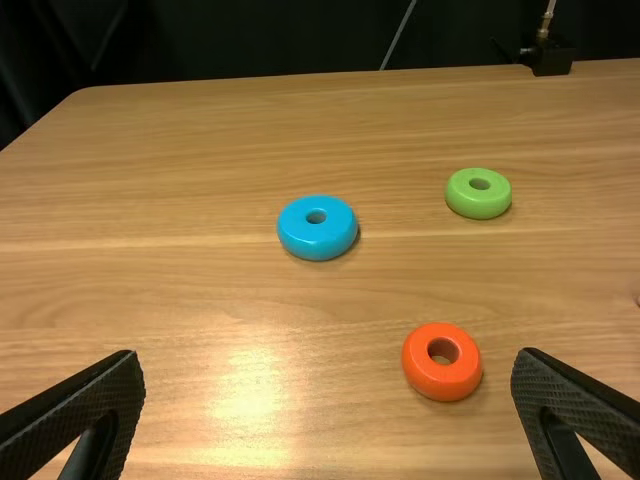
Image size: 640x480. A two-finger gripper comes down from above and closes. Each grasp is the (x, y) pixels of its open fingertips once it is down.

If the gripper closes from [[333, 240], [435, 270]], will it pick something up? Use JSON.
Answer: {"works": false, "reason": "finger_hits_object"}

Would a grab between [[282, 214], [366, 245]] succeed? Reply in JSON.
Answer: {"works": true}

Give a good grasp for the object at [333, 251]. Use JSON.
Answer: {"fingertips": [[265, 238], [370, 228]]}

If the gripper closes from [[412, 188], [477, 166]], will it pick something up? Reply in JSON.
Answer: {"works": false, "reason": "misses"}

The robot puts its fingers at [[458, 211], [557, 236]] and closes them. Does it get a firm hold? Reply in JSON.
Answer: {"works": false, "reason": "finger_hits_object"}

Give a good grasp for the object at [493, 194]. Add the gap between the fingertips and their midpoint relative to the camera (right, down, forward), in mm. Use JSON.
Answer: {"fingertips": [[432, 190], [523, 208]], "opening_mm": 74, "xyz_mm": [129, -33, 328]}

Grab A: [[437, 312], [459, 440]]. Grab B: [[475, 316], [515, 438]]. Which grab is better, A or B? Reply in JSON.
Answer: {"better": "A", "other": "slips"}

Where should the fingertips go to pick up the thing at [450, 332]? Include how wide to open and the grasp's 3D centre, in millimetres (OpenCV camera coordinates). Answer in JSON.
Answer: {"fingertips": [[384, 348], [499, 390]], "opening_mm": 64, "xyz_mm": [65, 73, 219]}

